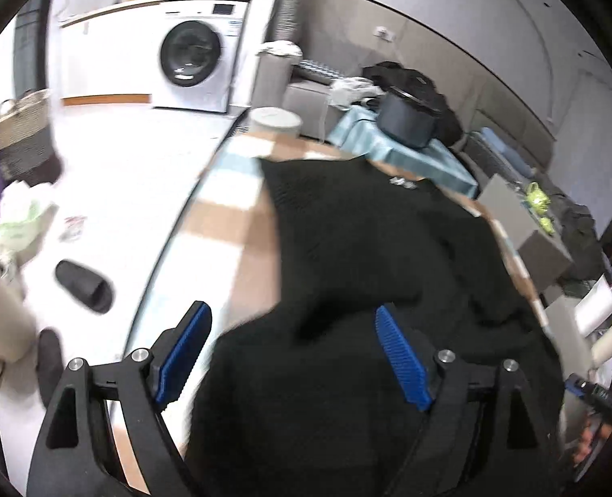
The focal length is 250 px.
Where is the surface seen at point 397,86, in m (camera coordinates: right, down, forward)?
(0.631, -1.066, 1.342)

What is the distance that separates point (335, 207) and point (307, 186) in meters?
0.048

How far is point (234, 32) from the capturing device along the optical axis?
1.092m

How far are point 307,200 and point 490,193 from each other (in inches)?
39.35

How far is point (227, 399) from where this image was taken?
135 mm

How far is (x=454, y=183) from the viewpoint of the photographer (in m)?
0.997

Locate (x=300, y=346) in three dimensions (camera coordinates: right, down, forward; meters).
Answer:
(-0.004, 0.074, 0.178)

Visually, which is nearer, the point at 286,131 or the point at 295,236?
the point at 295,236

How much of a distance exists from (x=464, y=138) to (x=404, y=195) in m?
2.615

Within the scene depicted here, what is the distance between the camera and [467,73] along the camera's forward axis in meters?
1.745

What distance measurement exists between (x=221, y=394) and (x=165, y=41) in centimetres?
191.5

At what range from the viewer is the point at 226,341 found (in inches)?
6.51

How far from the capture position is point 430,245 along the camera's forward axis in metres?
0.322

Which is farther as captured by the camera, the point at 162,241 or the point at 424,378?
the point at 162,241

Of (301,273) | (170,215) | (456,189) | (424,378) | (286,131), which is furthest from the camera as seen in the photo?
(286,131)

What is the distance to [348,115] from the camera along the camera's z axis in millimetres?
1256

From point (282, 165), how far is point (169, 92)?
1659 millimetres

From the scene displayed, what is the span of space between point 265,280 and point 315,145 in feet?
1.048

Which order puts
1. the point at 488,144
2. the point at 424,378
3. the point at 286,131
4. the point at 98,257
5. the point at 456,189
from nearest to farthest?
the point at 424,378
the point at 98,257
the point at 456,189
the point at 286,131
the point at 488,144

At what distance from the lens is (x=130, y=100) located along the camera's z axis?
1376 mm

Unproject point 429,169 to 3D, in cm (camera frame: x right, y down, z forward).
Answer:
(53.7, -33.0, 94.9)

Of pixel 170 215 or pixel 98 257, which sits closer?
pixel 98 257

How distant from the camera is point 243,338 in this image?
0.559 feet
